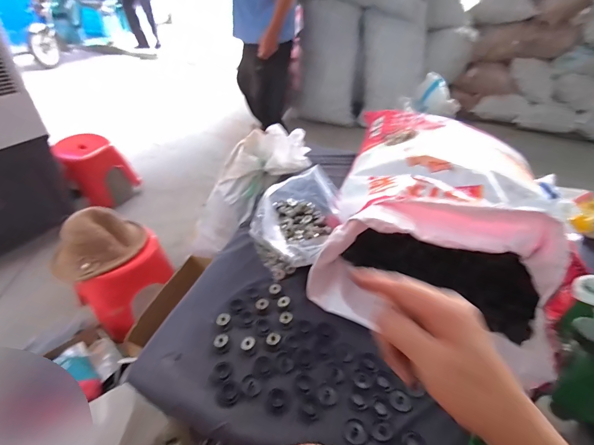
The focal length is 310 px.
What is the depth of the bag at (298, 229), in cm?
65.9
